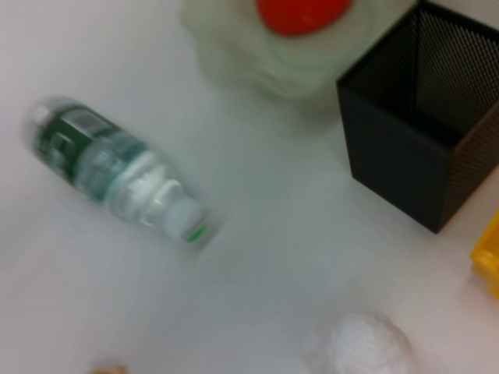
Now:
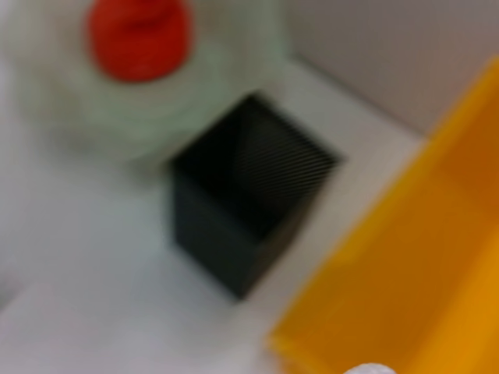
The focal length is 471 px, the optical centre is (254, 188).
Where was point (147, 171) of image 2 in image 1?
[321, 118]
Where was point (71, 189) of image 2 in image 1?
[254, 145]
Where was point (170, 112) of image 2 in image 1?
[337, 56]
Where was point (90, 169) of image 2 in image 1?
[268, 125]
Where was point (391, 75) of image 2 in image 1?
out of view
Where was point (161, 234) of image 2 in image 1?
[342, 176]
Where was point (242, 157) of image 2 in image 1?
[419, 79]
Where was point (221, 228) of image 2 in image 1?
[402, 148]
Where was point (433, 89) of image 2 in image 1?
out of view
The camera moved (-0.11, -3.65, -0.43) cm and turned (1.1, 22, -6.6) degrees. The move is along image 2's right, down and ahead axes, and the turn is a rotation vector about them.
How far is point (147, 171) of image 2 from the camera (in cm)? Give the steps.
Same point in image 1: (321, 118)
Lens distortion: small
Without the rotation = (321, 118) rotated by (-1.1, -22, 6.6) degrees = (145, 124)
Parallax in y = 124 − 171 = -47 px
Pixels from centre = 124 − 188 = -64 px
Depth = (focal length × move down − pixels from centre × move ahead) / parallax = (471 × (-3.65) − (-64) × (-0.43)) / (-47) = (-1719.15 − 27.52) / (-47) = -1746.67 / (-47) = 37.2 cm
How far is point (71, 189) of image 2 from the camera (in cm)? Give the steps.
Same point in image 1: (254, 145)
Lens distortion: small
Without the rotation = (254, 145) rotated by (-1.1, -22, 6.6) degrees = (69, 141)
Parallax in y = 141 − 189 = -48 px
Pixels from centre = 141 − 188 = -47 px
Depth = (focal length × move down − pixels from centre × move ahead) / parallax = (471 × (-3.65) − (-47) × (-0.43)) / (-48) = (-1719.15 − 20.21) / (-48) = -1739.36 / (-48) = 36.2 cm
